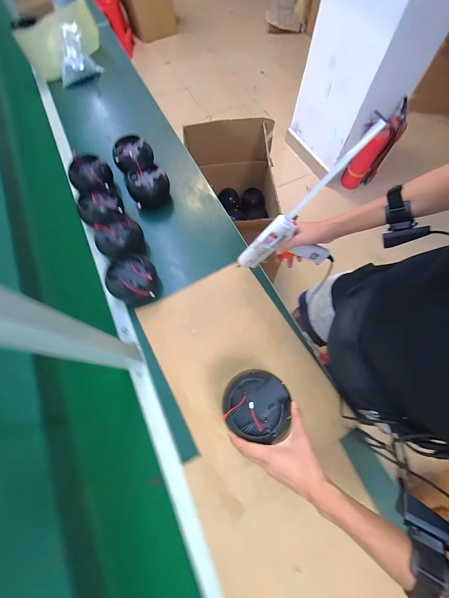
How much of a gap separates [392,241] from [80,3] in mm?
1568

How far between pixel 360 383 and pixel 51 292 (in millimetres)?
1243

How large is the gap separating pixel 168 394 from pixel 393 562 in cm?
44.4

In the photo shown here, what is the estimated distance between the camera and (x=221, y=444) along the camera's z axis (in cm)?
51.2

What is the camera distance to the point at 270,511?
0.468 metres

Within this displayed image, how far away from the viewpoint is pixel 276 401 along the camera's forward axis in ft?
1.387

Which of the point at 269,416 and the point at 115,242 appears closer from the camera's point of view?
the point at 269,416

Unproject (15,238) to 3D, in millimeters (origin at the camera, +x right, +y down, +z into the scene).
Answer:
(-874, -252, 977)

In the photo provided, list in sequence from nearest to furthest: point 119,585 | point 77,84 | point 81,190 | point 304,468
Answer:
point 304,468, point 81,190, point 119,585, point 77,84

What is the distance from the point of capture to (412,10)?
39.01 inches

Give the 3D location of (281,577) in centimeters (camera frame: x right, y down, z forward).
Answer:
(10.8, 52.3, 43.9)

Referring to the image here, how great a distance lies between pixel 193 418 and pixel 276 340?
0.893ft

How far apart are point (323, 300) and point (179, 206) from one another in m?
0.549

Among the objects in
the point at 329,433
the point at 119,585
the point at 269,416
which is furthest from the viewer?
the point at 119,585

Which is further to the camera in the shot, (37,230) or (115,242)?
(37,230)

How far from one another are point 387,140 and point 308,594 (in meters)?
1.948

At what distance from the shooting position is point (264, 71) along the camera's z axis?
2.078 meters

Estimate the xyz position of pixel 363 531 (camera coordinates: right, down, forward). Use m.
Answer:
(0.178, 0.299, 0.300)

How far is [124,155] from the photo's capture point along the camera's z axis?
773mm

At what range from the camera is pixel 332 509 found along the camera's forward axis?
322 millimetres

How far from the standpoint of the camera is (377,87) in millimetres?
1245

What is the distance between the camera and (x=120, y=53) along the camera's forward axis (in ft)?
3.691

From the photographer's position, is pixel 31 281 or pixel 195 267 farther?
pixel 31 281
